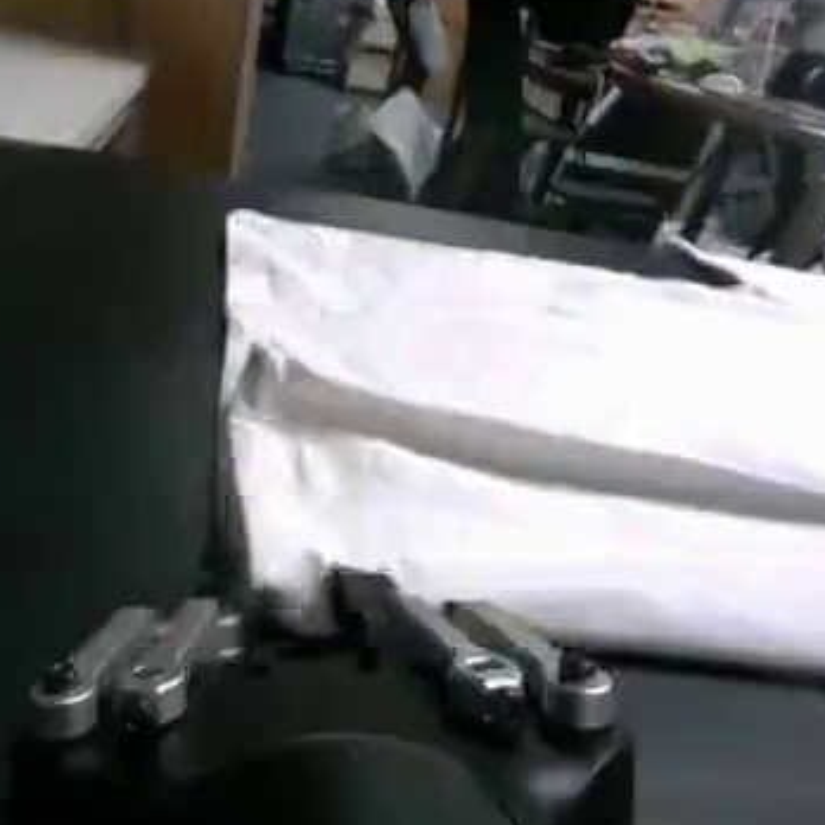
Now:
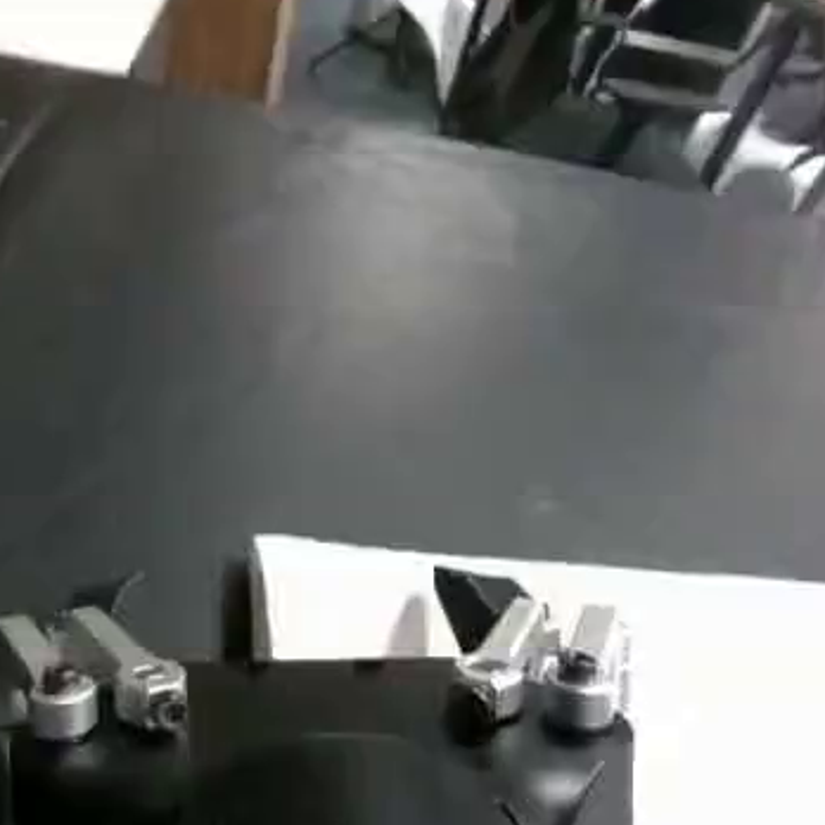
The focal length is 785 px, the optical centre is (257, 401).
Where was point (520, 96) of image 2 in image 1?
[477, 199]
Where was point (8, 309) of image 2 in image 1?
out of view
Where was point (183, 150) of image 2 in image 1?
[120, 201]
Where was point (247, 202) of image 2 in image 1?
[173, 238]
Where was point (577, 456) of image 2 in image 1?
hidden
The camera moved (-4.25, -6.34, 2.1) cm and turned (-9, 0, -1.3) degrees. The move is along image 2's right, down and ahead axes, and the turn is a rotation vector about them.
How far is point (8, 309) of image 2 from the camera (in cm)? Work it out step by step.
In image 1: out of view, so can't triangulate
Estimated depth ≈ 32.7 cm
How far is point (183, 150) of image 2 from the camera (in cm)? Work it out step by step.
In image 1: (120, 201)
Lens distortion: small
Without the rotation = (120, 201) rotated by (9, 0, 1.3) degrees = (119, 60)
Disparity in y = 60 - 150 = -90 px
Pixels from centre = 60 - 401 = -341 px
Depth = (focal length * move down - pixels from centre * move ahead) / disparity = (785 * (-6.34) - (-341) * 2.1) / (-90) = (-4976.9 - (-716.1)) / (-90) = -4260.8 / (-90) = 47.3 cm
